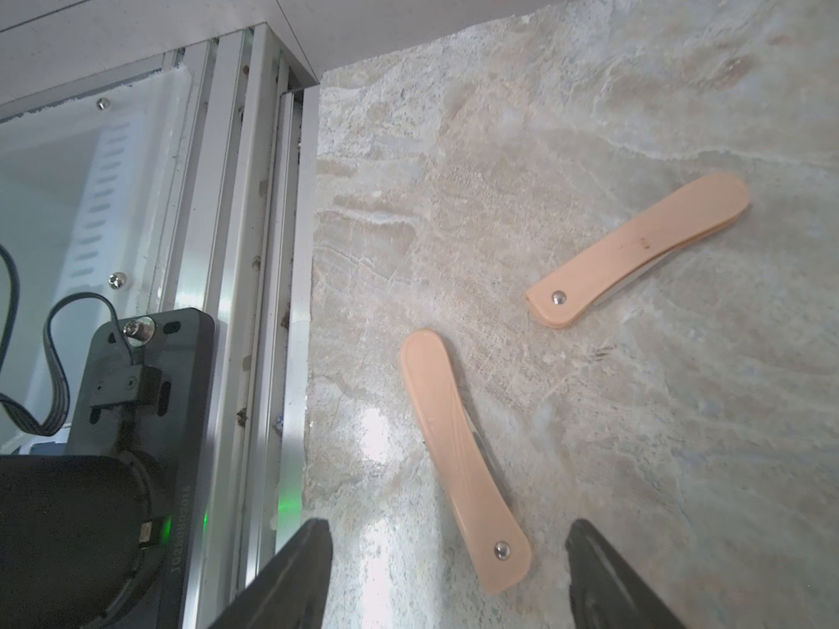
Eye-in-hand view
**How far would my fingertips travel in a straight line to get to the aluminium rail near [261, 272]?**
181 mm from the fingertips.

